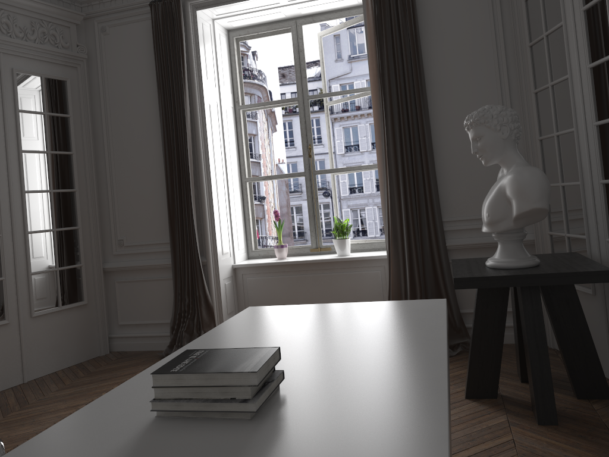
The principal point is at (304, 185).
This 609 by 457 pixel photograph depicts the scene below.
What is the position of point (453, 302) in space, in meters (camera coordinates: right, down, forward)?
(1.14, 0.89, 4.02)

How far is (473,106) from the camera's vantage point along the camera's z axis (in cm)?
409

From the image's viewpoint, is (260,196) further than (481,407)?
Yes

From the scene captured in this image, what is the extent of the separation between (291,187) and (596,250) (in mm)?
5332

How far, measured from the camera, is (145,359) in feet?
14.7

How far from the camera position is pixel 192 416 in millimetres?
1199

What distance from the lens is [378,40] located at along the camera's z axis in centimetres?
416

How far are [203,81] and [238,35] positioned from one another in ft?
2.85

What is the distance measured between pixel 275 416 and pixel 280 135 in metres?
7.06

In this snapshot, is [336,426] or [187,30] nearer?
[336,426]

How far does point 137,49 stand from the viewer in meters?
4.85

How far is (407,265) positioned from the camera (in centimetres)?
408

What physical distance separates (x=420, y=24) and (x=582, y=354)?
8.68 feet

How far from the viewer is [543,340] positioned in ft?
8.83

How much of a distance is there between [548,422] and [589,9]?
224 cm

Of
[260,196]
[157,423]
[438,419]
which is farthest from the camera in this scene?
[260,196]

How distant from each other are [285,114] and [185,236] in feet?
12.8

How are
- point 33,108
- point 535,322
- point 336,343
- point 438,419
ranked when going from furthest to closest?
point 33,108 → point 535,322 → point 336,343 → point 438,419

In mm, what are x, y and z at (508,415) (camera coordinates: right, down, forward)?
(1069, 1206, 2759)

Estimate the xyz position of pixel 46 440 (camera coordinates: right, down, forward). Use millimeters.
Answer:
(-562, 556, 1147)

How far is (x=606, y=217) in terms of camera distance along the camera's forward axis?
2.99 meters

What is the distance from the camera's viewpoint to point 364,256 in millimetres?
4596

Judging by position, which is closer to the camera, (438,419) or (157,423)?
(438,419)
